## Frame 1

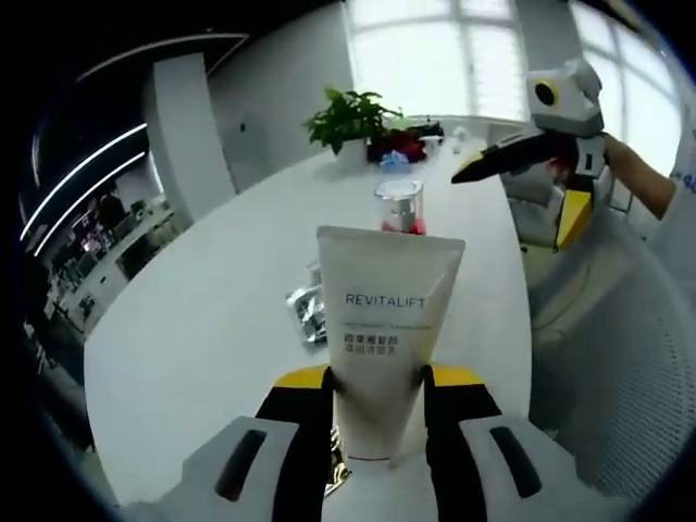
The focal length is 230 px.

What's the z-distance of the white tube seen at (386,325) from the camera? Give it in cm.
9.0 cm.
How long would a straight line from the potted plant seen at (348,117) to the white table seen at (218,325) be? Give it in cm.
87.6 cm.
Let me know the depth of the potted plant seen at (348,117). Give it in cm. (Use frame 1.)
79.7 cm.
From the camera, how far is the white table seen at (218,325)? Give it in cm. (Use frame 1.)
30.8 cm.
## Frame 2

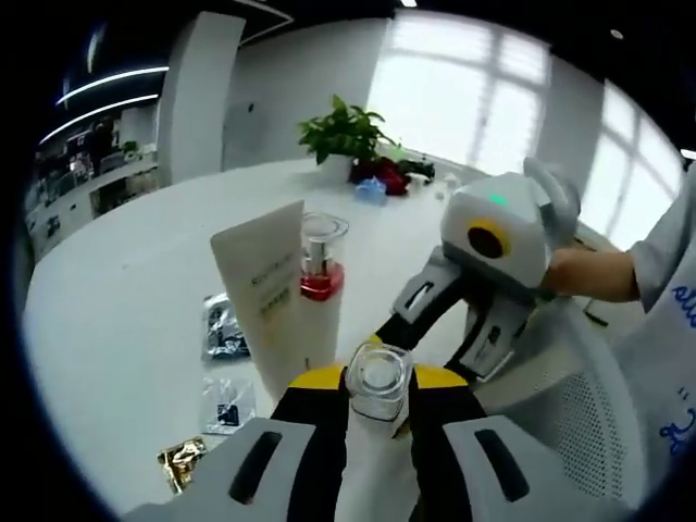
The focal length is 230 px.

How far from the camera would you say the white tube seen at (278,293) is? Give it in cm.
11.5 cm.
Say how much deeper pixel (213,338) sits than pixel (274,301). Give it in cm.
10.8 cm.
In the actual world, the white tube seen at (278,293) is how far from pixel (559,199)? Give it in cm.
16.5 cm.
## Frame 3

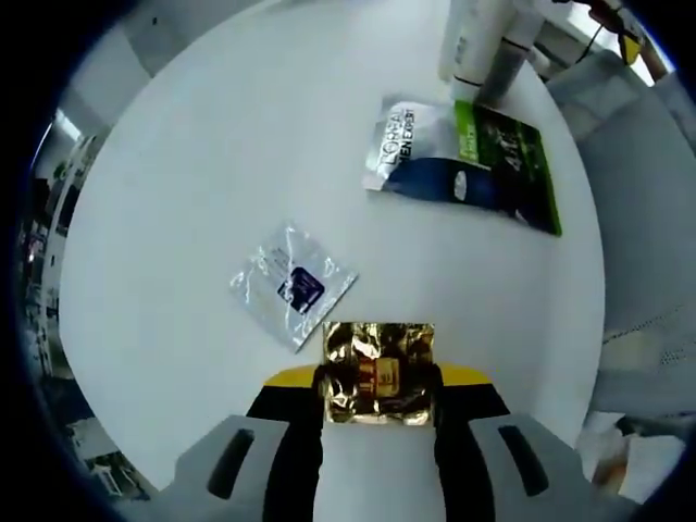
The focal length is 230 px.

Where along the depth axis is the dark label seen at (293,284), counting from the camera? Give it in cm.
13.2 cm.
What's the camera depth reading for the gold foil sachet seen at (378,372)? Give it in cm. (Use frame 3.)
10.7 cm.
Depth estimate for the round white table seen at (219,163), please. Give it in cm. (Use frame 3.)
15.5 cm.
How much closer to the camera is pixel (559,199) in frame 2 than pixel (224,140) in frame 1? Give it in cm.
234.1 cm.
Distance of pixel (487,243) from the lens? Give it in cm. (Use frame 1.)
37.6 cm.
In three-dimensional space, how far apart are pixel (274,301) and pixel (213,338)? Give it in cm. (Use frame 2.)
18.8 cm.
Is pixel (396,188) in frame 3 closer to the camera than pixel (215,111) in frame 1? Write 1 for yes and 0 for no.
1
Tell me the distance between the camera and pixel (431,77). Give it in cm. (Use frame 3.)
17.2 cm.
